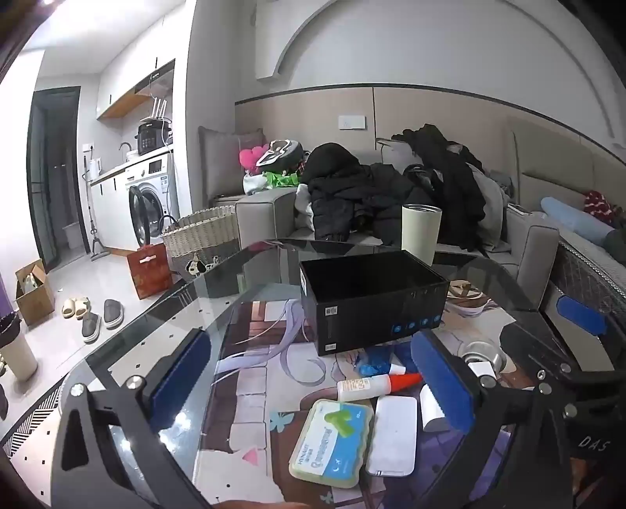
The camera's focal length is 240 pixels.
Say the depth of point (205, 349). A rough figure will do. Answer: About 9cm
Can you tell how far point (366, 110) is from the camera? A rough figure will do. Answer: About 127cm
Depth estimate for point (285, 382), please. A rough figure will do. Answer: About 23cm
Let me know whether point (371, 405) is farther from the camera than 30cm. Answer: No
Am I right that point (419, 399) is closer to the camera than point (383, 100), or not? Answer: Yes
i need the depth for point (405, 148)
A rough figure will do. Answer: About 103cm
